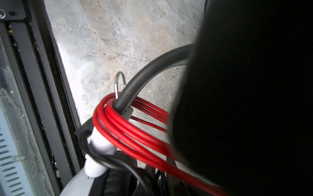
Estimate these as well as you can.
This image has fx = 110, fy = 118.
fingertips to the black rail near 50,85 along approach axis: 15.9 cm.
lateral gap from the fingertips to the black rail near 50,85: Left by 23.1 cm.
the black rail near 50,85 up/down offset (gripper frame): Up by 0.2 cm.
